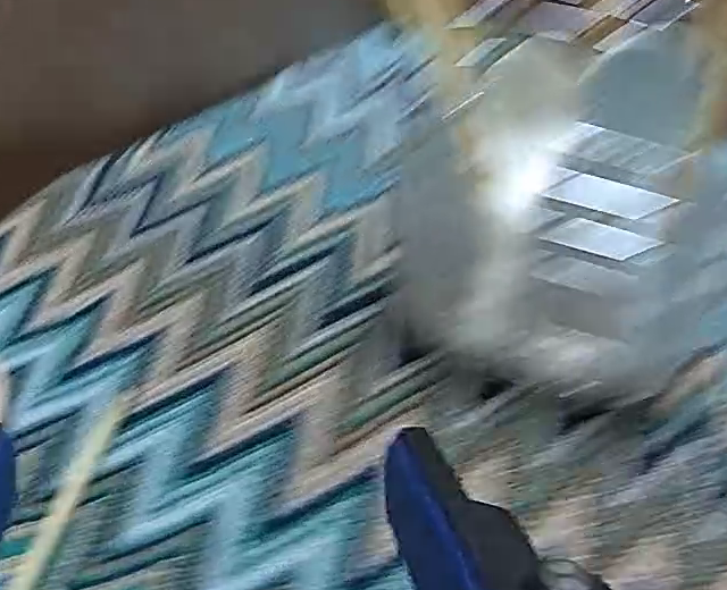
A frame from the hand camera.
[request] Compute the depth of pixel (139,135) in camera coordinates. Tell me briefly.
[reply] The depth is 0.450 m.
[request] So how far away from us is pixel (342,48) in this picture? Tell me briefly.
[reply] It's roughly 0.498 m from the lens.
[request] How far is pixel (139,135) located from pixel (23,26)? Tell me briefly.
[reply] I'd say 0.120 m.
